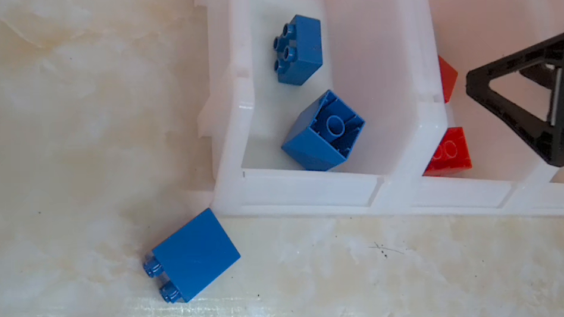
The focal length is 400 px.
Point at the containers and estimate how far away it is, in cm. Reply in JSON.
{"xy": [304, 186], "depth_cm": 23.5}
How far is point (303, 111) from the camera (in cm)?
27.9
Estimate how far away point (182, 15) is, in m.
0.28
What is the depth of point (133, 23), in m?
0.26
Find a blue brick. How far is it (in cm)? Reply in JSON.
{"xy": [194, 255], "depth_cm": 21.4}
